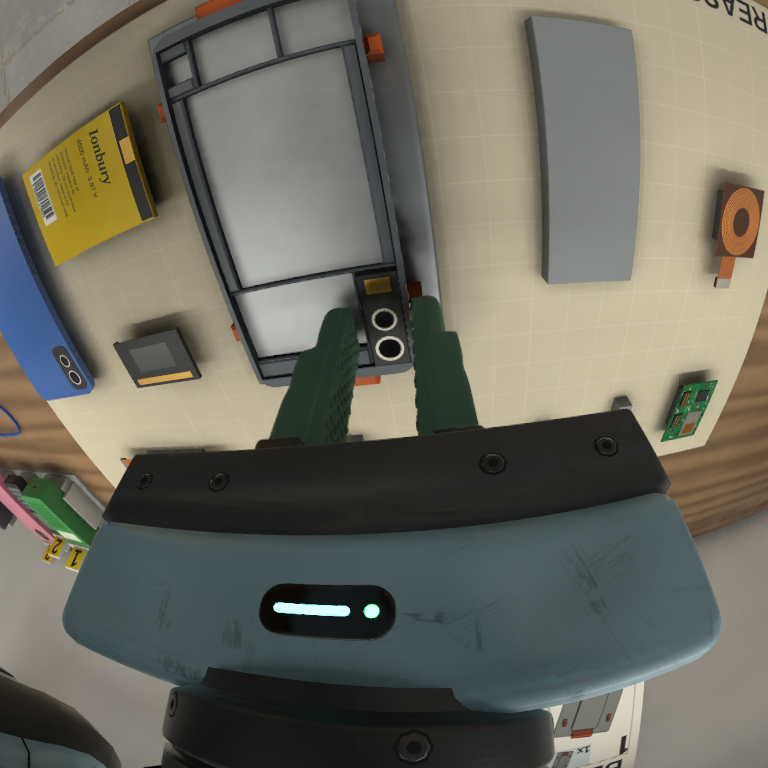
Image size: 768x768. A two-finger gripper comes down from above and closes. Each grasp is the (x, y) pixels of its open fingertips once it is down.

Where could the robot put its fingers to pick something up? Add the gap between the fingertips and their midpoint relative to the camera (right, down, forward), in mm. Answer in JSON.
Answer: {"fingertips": [[661, 378], [705, 420]], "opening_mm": 82, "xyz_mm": [213, 12, 205]}

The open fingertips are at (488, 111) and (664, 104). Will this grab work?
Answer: Yes

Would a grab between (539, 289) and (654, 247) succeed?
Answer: No

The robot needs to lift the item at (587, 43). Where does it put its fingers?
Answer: [[514, 152], [650, 159]]

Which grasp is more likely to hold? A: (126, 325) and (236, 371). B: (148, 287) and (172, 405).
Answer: B

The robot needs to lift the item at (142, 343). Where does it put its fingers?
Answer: [[141, 311], [181, 387]]

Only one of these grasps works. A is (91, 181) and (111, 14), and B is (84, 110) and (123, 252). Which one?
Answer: B

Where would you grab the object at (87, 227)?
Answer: [[73, 119], [117, 255]]

